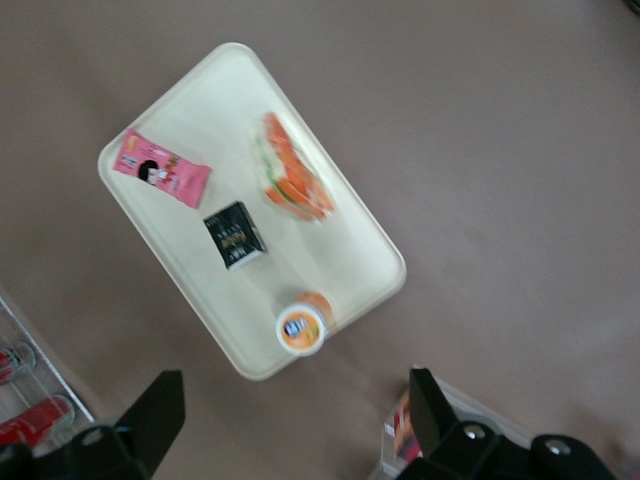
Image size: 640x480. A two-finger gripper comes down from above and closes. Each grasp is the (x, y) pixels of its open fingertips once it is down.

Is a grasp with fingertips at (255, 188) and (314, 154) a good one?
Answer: Yes

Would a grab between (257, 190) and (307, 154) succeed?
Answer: Yes

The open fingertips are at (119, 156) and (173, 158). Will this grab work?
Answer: No

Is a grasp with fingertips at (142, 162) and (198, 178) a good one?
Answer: No

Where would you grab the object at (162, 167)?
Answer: [[157, 192], [177, 144]]

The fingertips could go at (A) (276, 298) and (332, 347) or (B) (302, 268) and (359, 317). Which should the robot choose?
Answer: A

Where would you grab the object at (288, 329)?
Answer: [[278, 304], [332, 341]]

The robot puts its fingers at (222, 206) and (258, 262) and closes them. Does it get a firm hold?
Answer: Yes

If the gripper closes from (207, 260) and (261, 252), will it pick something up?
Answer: No

